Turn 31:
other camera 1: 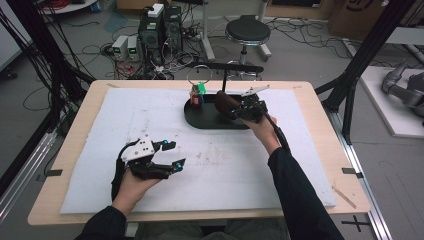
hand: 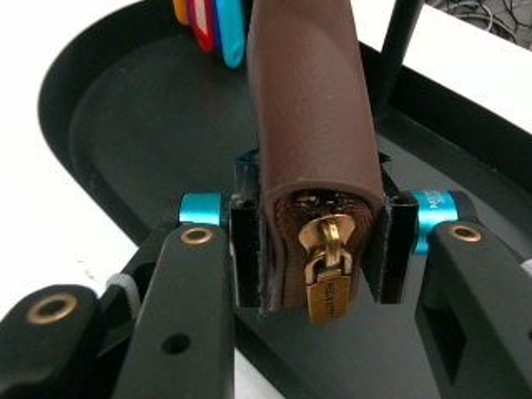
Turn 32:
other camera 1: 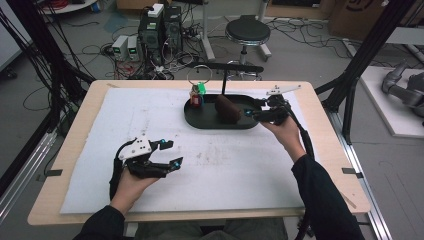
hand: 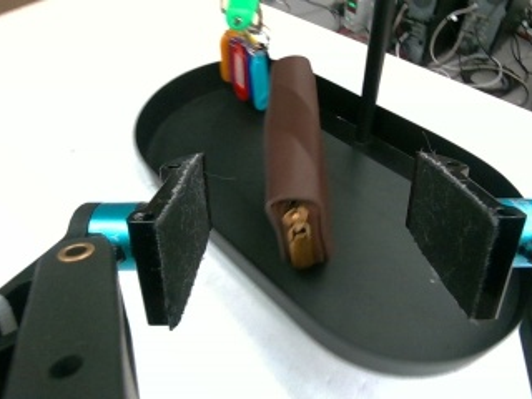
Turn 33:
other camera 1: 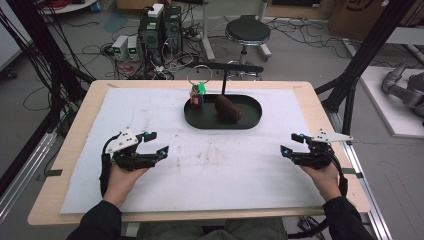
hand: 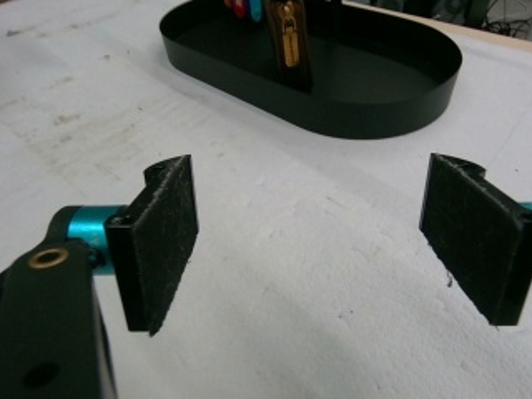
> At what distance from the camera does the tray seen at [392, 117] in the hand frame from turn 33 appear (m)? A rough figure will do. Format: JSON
{"value_m": 0.24}
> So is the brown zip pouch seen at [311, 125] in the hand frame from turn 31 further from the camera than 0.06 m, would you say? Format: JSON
{"value": true}
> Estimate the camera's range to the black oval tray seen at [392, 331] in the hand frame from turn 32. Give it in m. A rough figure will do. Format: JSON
{"value_m": 0.19}
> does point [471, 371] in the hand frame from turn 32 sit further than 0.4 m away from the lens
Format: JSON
{"value": false}
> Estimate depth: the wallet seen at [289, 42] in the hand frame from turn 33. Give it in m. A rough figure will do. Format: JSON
{"value_m": 0.26}
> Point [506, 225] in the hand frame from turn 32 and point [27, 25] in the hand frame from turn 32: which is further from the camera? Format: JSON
{"value": "point [27, 25] in the hand frame from turn 32"}
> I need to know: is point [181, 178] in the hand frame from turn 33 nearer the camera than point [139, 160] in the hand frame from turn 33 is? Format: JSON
{"value": true}
